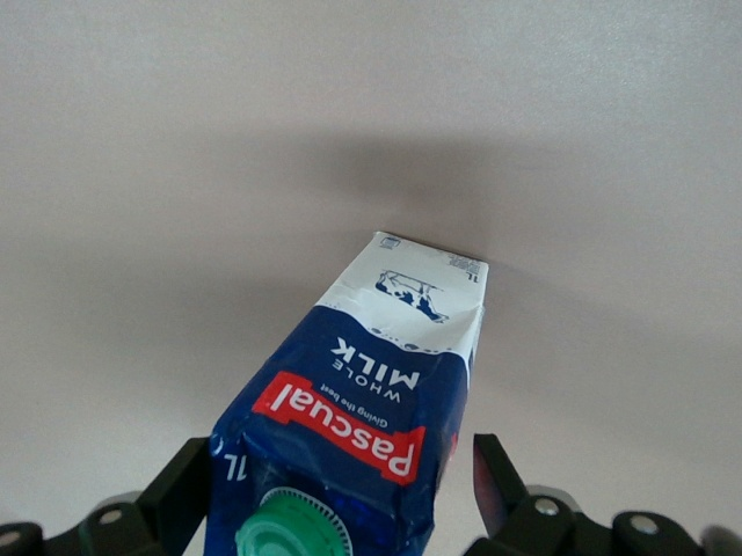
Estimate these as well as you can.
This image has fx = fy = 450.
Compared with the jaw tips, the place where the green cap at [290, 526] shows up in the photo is lower.
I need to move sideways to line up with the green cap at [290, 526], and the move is 1.2 centimeters to the left.
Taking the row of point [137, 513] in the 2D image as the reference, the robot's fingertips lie above it.
